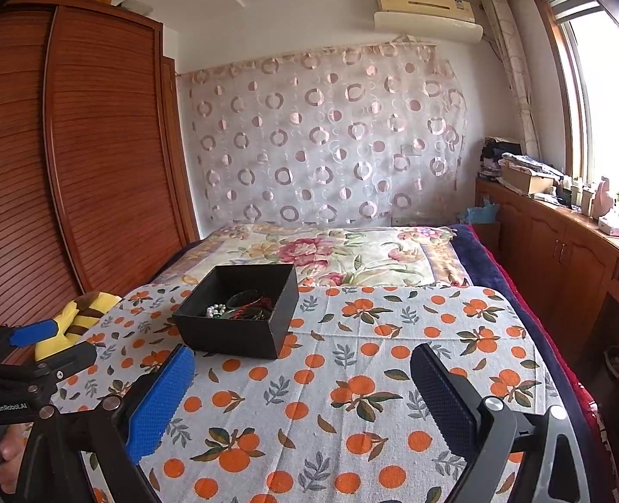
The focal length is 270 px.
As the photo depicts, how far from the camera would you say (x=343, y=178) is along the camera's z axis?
2075 mm

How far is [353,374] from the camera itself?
247mm

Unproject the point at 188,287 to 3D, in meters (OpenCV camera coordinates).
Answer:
(-0.224, 0.064, 0.454)

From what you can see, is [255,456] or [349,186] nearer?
[255,456]

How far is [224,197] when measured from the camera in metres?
2.272

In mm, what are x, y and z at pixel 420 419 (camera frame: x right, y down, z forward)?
(100, 145, 186)

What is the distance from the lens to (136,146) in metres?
0.983

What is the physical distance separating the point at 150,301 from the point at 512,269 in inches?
73.83

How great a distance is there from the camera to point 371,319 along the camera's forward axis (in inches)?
12.91

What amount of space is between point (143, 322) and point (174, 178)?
1.158 meters

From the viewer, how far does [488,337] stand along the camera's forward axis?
10.19 inches

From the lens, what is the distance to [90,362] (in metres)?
0.128

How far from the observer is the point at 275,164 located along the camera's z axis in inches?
82.80

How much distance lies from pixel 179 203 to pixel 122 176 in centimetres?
42.8

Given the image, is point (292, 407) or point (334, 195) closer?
point (292, 407)

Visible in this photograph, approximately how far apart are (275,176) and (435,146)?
1325 millimetres

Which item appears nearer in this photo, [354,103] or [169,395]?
[169,395]
